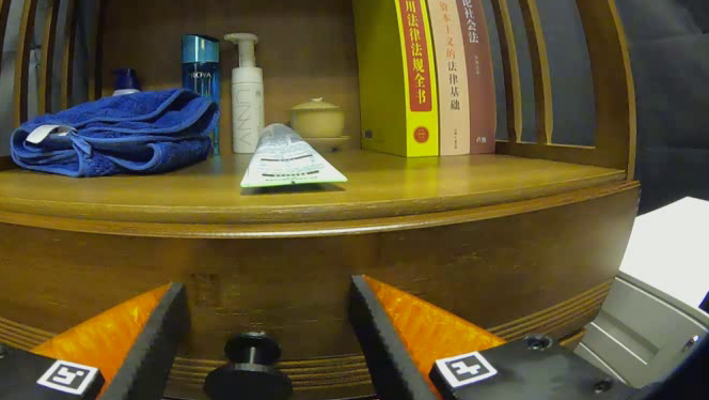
Which is farther from the spot the photo was taken from, the folded blue towel near <120, 133> or the small lidded cup near <317, 120>?
the small lidded cup
Does pixel <355, 157> fall at a range of less than 280 mm from the camera? Yes or no?
no
Tell me the distance from the camera to the flat white tube-like packet near <287, 159>. A rough figure will do.
218 mm
How far back from the lens is the white pump bottle near <246, 94>? A rough figure will do.
423 mm
Does pixel <505, 347> sit beyond the 200 mm mark from the camera? Yes or no?
no
